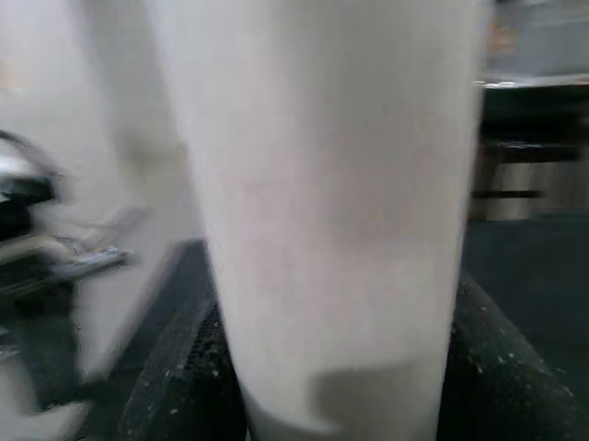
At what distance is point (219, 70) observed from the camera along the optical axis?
0.151 feet

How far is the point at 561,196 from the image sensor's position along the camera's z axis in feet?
2.978

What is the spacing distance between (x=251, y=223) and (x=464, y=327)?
1.56 inches

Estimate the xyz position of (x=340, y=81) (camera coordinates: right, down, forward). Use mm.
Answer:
(5, -16, 43)

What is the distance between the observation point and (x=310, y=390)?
55mm

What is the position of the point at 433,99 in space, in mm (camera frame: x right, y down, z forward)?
(17, -14, 45)

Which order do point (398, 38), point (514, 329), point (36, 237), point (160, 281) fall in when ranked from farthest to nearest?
point (160, 281), point (36, 237), point (514, 329), point (398, 38)

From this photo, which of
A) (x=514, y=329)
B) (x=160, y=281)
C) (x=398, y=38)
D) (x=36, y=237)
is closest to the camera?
(x=398, y=38)

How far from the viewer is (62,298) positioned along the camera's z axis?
0.219 m

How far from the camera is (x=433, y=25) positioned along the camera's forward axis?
0.137ft

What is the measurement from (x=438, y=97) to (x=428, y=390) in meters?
0.044

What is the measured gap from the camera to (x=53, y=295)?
0.216 m

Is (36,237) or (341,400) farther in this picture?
(36,237)

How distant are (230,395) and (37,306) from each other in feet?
0.666

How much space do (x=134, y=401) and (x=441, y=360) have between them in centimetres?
4.7

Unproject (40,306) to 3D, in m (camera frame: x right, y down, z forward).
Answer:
(-0.145, 0.051, 0.211)

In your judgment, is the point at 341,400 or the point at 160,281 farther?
the point at 160,281

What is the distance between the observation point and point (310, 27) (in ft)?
0.135

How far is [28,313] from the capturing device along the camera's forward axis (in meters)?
0.207

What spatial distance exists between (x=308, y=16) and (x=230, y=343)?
1.86 inches

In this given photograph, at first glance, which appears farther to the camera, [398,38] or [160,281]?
[160,281]

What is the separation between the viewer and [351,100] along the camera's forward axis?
0.044m
